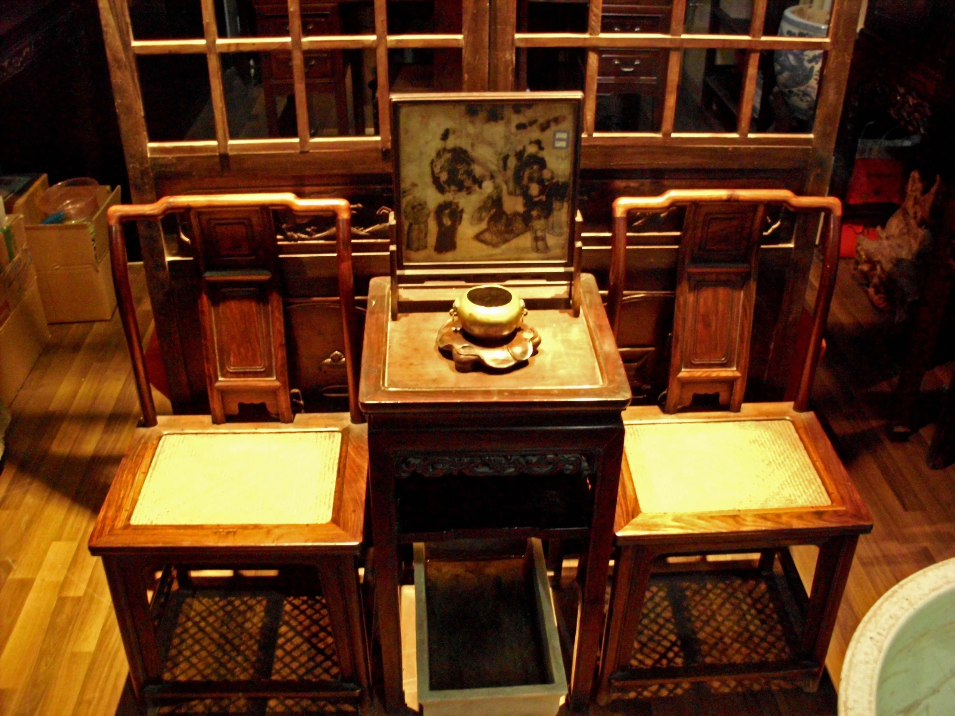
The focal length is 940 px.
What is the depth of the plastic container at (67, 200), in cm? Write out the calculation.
Edge pixels: (36, 204), (97, 196)
Real size ~ 22.2 cm
Size in pixels = sqrt((97 - 36)**2 + (204 - 196)**2) = 62 px
Distance from the camera = focal length * real size / size in pixels = 940 * 22.2 / 62 = 336.6 cm
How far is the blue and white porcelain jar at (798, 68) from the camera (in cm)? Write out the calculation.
Edge pixels: (830, 0), (811, 122)
Real size ~ 34.6 cm
Size in pixels = sqrt((830 - 811)**2 + (122 - 0)**2) = 123 px
Distance from the camera = focal length * real size / size in pixels = 940 * 34.6 / 123 = 264.4 cm
